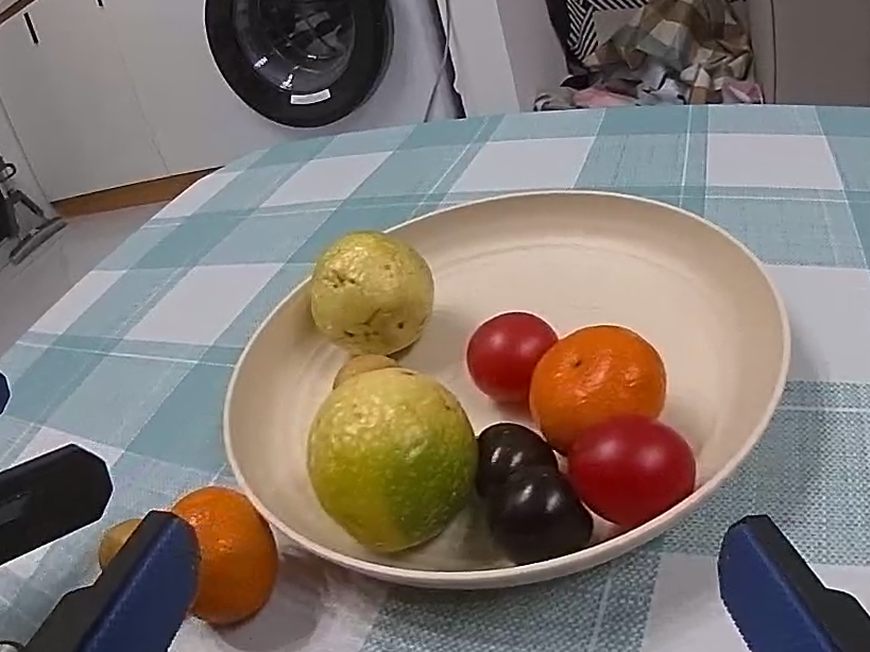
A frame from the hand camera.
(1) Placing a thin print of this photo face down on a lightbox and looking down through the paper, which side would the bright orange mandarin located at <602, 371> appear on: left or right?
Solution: left
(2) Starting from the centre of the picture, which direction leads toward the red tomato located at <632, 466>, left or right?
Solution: right
